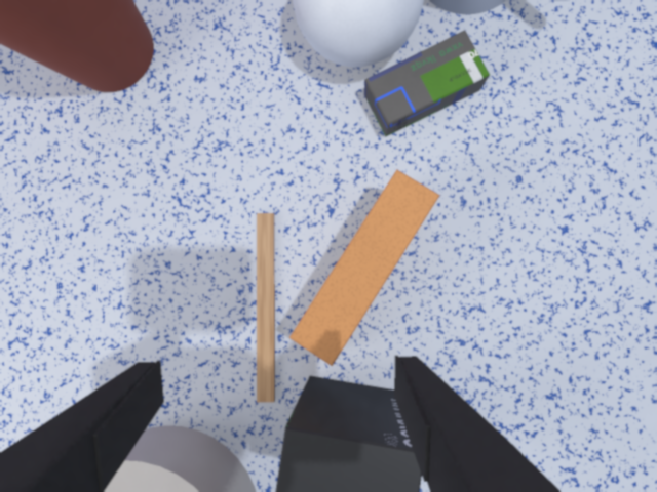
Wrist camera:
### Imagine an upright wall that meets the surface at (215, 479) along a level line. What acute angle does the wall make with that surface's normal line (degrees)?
90

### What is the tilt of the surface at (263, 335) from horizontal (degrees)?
0

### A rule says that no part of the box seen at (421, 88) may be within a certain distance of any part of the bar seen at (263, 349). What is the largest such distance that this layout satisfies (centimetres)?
8

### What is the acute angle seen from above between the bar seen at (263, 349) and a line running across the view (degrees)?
89

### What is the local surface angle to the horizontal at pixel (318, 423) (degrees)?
90

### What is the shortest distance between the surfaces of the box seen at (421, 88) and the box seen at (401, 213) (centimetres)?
3

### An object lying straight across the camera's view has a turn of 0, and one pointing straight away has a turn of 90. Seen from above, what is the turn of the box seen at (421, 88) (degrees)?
26

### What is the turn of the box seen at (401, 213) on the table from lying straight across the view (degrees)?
57

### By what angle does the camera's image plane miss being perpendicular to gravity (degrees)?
6

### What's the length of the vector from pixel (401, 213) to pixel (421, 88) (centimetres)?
8

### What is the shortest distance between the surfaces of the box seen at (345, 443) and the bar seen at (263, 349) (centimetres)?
2

